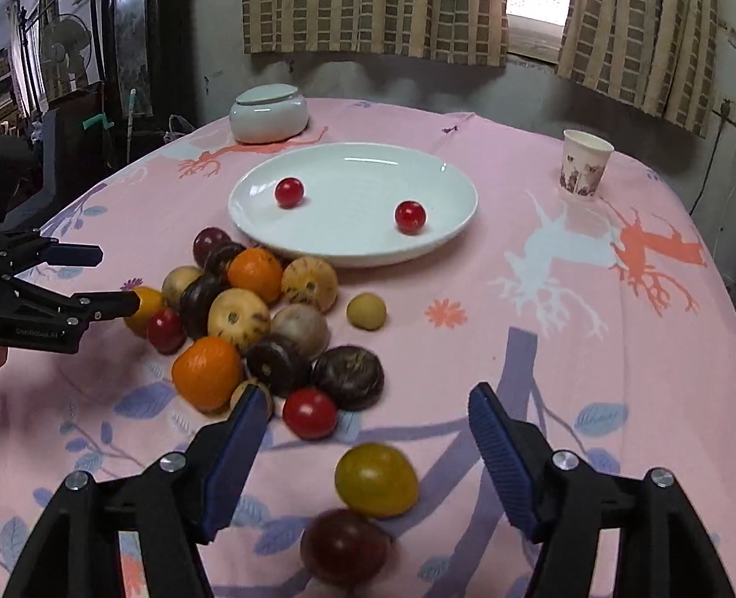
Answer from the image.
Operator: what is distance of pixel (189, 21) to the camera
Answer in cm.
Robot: 110 cm.
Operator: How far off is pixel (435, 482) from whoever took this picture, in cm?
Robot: 18 cm.
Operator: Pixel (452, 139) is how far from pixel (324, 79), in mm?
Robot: 850 mm.
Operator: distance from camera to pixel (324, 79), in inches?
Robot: 44 in.
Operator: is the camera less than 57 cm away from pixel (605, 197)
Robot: Yes.
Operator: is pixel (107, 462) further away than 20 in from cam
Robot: No.
